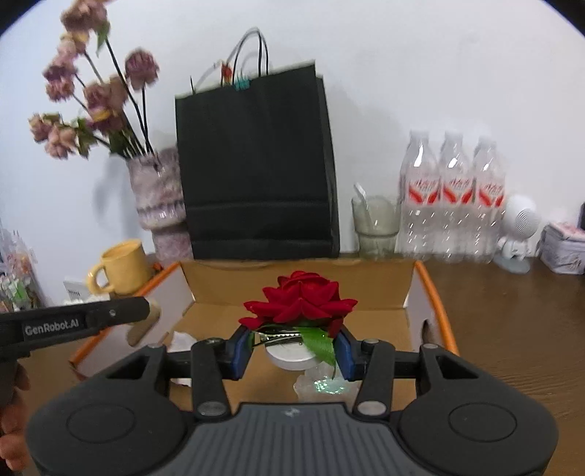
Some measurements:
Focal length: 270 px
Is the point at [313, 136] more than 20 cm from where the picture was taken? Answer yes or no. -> yes
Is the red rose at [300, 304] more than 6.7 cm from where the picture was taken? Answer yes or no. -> yes
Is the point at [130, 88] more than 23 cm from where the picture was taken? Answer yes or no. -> yes
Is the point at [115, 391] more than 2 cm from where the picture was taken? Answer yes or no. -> yes
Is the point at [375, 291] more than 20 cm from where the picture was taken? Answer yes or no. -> yes
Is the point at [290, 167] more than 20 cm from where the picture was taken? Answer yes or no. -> yes
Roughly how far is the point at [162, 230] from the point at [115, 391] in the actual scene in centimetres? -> 50.0
